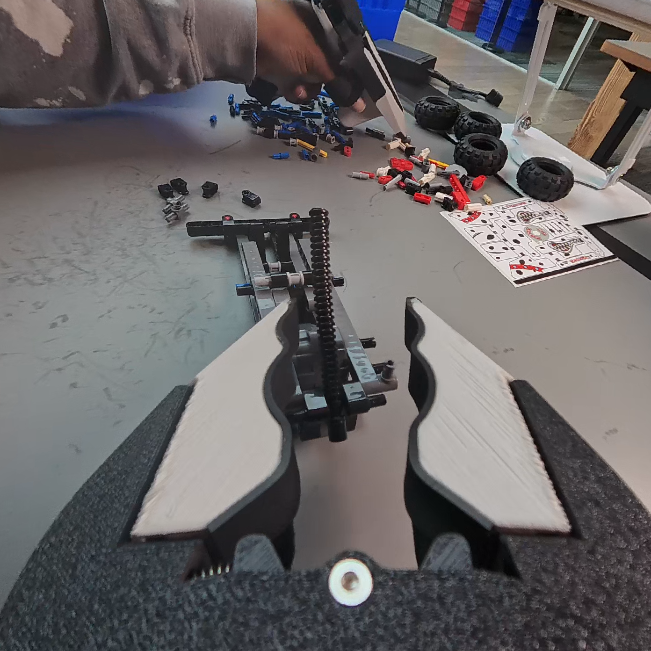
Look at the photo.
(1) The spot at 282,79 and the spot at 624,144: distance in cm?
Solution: 325.1
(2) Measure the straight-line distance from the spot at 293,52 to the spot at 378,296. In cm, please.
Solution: 25.9
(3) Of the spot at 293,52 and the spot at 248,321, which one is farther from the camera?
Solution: spot at 293,52
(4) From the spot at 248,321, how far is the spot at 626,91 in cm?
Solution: 180.3
